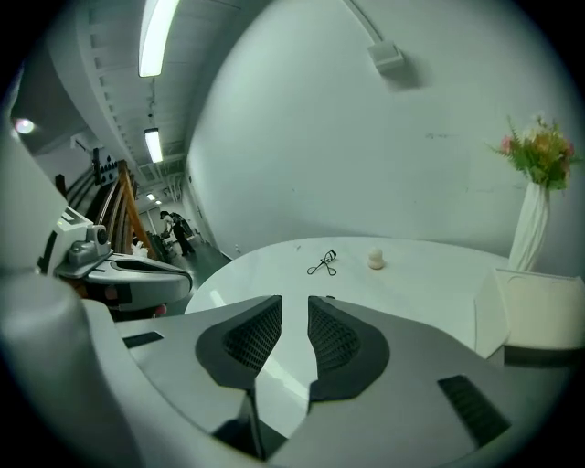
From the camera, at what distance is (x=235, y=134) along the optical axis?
0.823 m

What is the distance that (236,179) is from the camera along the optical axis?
1041 mm

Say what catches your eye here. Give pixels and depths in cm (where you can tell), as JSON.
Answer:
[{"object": "curler", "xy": [325, 260], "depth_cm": 40.7}, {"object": "sponge", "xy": [375, 260], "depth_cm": 31.2}, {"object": "box", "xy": [538, 311]}]

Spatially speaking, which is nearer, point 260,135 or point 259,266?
point 259,266

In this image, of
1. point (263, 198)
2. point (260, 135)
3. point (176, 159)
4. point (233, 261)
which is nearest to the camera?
point (233, 261)

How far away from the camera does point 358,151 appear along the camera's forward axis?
39.1cm

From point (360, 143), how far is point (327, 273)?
0.416 metres

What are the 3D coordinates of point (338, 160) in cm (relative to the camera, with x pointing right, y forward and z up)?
(16.0, 45.1, 25.5)

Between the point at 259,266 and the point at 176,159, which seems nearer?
the point at 259,266

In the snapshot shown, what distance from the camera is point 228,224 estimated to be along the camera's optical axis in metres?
1.614

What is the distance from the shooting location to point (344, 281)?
0.313 meters

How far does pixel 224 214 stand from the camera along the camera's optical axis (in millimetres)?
1586

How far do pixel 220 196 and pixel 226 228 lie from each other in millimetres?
482

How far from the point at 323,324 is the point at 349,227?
0.494 m

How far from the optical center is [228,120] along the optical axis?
0.818m

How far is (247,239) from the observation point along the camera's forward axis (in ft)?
4.377

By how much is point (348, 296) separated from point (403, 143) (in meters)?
0.436

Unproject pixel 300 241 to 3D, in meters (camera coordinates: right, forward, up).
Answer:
(0.026, 0.584, -0.043)
